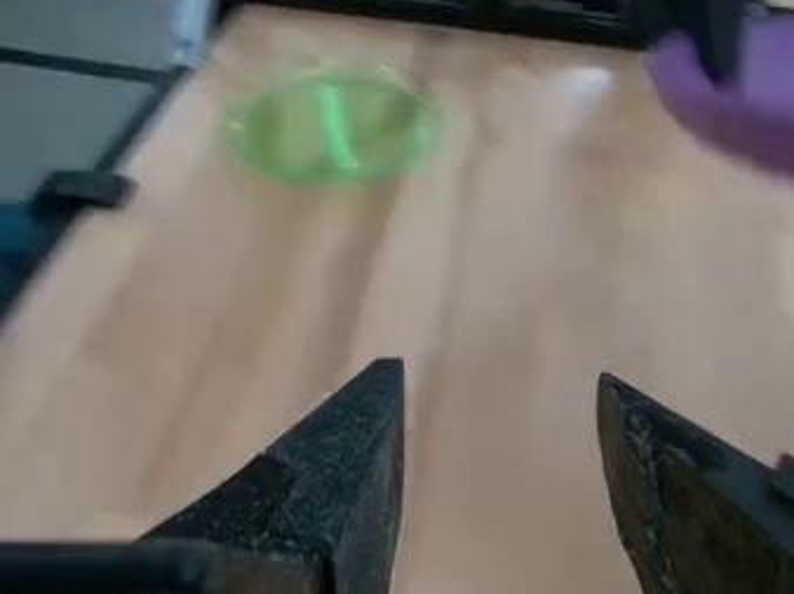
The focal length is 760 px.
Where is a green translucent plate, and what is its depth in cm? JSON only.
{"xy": [337, 125], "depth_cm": 54.0}
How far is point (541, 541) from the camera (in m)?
0.33
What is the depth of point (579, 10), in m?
0.63
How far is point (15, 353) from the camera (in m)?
0.39
